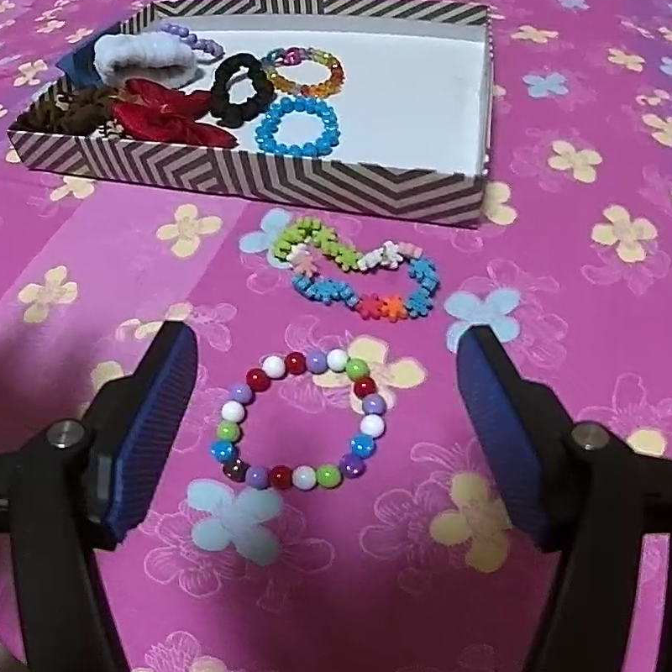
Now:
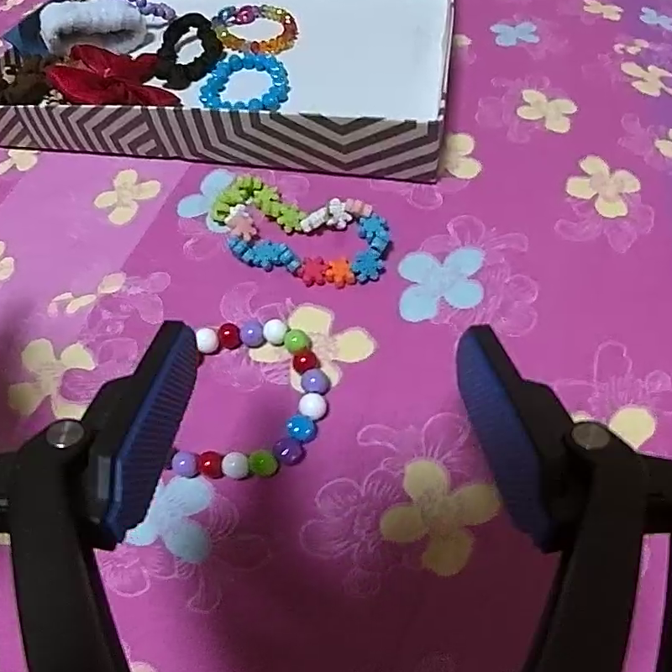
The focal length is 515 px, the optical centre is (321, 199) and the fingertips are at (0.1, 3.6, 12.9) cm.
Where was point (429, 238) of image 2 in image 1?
[471, 279]
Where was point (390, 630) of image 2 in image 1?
[438, 621]
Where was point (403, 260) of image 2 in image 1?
[449, 299]
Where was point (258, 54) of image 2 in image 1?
[308, 97]
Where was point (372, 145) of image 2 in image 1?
[422, 194]
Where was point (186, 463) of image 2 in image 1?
[258, 476]
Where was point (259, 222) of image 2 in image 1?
[318, 260]
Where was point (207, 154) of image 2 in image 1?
[265, 194]
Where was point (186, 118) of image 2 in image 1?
[250, 160]
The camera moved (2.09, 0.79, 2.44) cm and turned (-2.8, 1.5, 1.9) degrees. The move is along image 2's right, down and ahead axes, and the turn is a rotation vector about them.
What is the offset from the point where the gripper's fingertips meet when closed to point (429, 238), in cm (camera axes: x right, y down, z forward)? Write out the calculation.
Same point in image 1: (471, 279)
Lens distortion: too large to triangulate
Depth by eye ≈ 22.1 cm
Right of the camera = (x - centre x) * depth / focal length = (429 - 321) * 22.1 / 515 = 4.6 cm
Down from the camera = (y - centre y) * depth / focal length = (238 - 199) * 22.1 / 515 = 1.7 cm
From the fingertips = (right, down, depth) - fingertips = (4.6, 1.7, 22.1) - (0.1, 3.6, 12.9) = (4.5, -1.9, 9.2) cm
Would closing now pinch that exact spot? no
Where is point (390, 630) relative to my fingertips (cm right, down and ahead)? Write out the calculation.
Same point in image 1: (438, 621)
Lens distortion: too large to triangulate
Depth by eye ≈ 11.5 cm
Right of the camera ≈ 2.1 cm
Down from the camera ≈ 13.2 cm
From the fingertips = (right, down, depth) - fingertips = (2.1, 13.2, 11.5) - (0.1, 3.6, 12.9) = (2.0, 9.6, -1.4) cm
Would closing now pinch that exact spot? no
